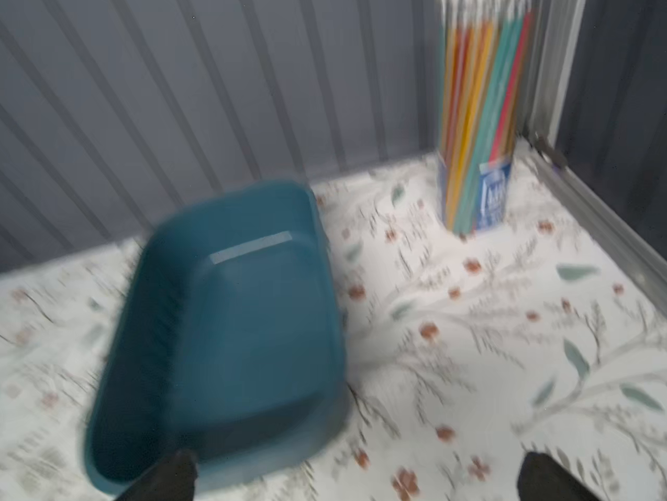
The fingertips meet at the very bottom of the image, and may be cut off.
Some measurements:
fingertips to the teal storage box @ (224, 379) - 23.1 cm
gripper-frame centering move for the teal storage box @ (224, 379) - left 11.5 cm; down 11.9 cm
